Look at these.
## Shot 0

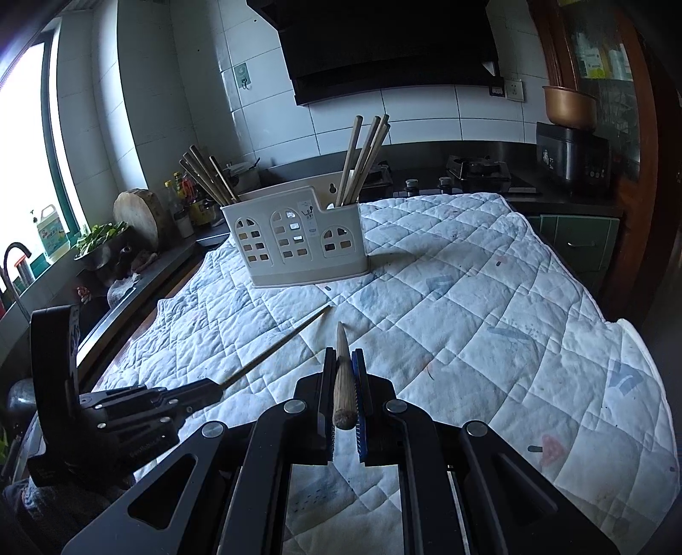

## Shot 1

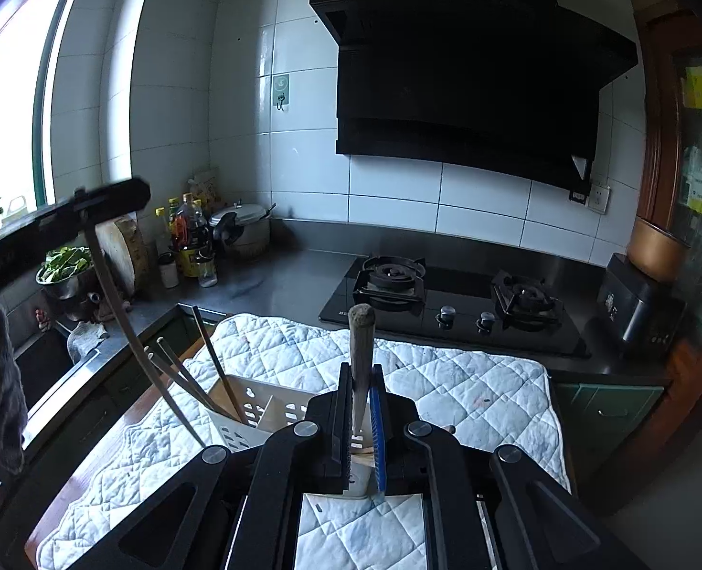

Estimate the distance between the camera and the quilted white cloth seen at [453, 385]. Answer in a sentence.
The quilted white cloth seen at [453, 385] lies at roughly 49.6 centimetres from the camera.
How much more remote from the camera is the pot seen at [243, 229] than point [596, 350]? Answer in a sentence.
The offset in depth of the pot seen at [243, 229] relative to point [596, 350] is 38.1 centimetres.
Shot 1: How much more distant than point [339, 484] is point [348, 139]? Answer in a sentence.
The depth of point [348, 139] exceeds that of point [339, 484] by 83.2 centimetres.
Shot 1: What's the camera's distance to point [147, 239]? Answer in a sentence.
The image puts point [147, 239] at a depth of 86.1 centimetres.
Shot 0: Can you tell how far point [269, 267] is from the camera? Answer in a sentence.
The camera is separated from point [269, 267] by 38.6 centimetres.
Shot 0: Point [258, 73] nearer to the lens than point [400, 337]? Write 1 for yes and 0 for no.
0
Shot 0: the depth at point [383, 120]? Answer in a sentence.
The distance between the lens and point [383, 120] is 23.1 centimetres.
